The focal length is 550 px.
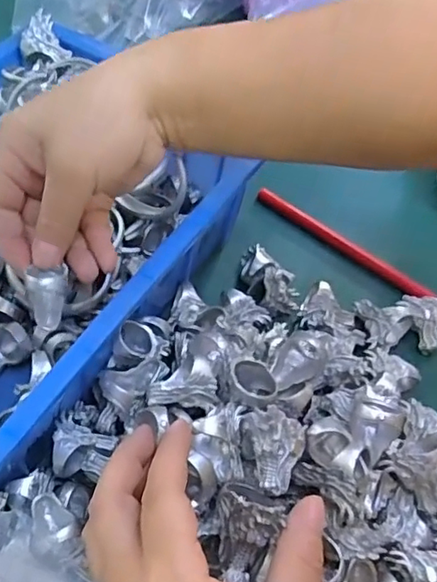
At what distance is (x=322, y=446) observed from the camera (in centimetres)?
28.9

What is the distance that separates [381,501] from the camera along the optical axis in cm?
29.7

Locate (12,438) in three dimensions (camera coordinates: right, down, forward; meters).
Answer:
(-0.095, 0.069, 0.236)

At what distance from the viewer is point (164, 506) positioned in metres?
0.21

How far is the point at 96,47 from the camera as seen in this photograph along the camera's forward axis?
16.22 inches

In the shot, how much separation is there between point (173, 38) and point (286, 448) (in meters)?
0.20

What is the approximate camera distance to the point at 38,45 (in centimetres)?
39.4

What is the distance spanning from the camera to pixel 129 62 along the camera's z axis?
27.3cm

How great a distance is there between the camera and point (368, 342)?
1.250 feet

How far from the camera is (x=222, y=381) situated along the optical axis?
0.29 meters

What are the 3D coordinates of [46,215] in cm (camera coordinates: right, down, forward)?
(-9.0, -3.6, 27.6)

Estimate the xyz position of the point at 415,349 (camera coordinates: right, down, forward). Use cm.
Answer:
(13.1, 4.5, 39.8)

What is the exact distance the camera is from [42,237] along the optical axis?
281 mm
